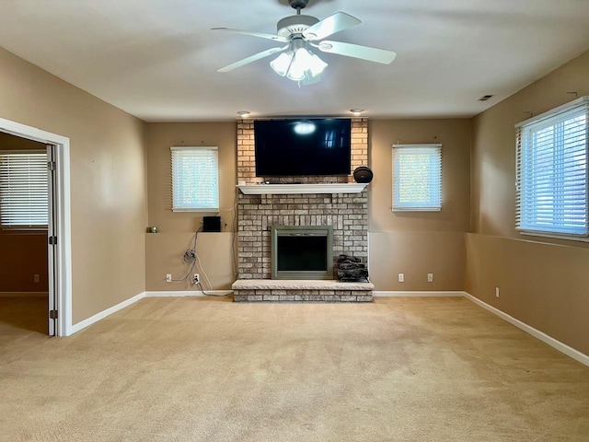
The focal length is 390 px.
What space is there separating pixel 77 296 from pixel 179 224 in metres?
2.01

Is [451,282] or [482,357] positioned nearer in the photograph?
[482,357]

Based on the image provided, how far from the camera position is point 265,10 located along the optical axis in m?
2.58

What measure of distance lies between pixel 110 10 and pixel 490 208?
15.7 feet

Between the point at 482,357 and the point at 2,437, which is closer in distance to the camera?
the point at 2,437

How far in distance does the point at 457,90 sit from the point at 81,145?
4.30 meters

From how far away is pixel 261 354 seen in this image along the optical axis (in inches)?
136

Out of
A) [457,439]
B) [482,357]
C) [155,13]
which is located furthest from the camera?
[482,357]

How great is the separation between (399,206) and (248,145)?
2.46 meters

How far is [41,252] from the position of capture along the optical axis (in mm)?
5910

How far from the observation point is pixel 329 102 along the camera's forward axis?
4.95 meters

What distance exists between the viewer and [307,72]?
2922mm

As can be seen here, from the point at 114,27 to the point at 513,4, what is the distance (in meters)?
2.75

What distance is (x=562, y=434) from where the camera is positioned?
2.23m

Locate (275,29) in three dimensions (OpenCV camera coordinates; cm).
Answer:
(-14, -144, 290)

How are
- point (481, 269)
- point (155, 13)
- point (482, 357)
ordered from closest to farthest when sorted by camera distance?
point (155, 13)
point (482, 357)
point (481, 269)

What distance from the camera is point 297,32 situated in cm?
246

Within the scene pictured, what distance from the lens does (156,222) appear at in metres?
6.02

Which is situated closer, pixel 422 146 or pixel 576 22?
pixel 576 22

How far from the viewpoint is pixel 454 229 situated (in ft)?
19.2

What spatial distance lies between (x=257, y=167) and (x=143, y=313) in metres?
2.56

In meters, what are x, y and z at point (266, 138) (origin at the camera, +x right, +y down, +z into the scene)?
(-0.42, -1.22, 5.71)

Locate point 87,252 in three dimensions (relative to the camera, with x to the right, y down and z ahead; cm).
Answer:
(-238, 37, 443)
